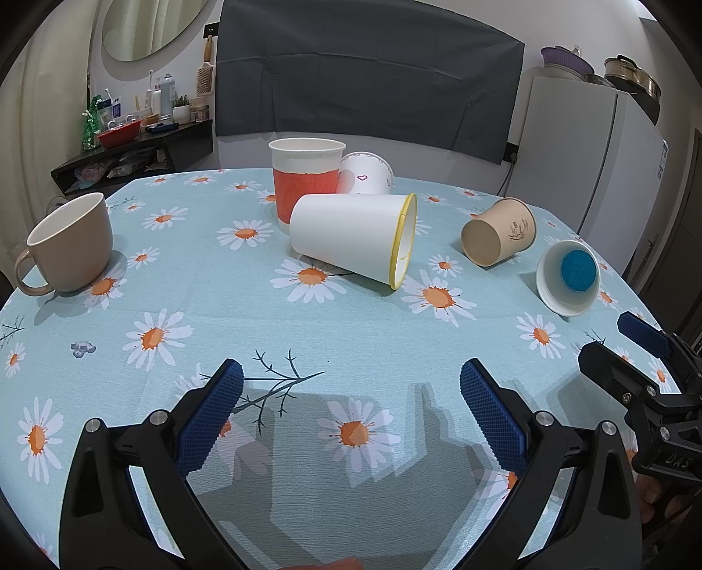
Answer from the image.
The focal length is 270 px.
Input: Checking: how far is the green-banded cup near (568, 276) from my camera right now?
Output: 10.1 inches
Input: need distance the green-banded cup near (568, 276) to the heart-print cup near (367, 176)
Output: 10.9 inches
Input: From the camera's point of view, which is nearer: the red-banded paper cup near (305, 184) or the yellow-rimmed white cup near (356, 239)?
Output: The yellow-rimmed white cup
Input: nearer the camera? the heart-print cup near (367, 176) or point (296, 285)
Output: Point (296, 285)
Input: How far off is the brown cup near (500, 237) from whoever took this picture?
Output: 9.1 inches
Input: How far apart are point (503, 211) and the table near (307, 333) in real space, point to point?
Output: 9.5 inches
Input: What's the straight distance from the yellow-rimmed white cup near (356, 239) over to the brown cup near (500, 237)?
Output: 5.9 inches
Input: which one is more distant the table near (307, 333) or point (285, 228)
Output: Point (285, 228)
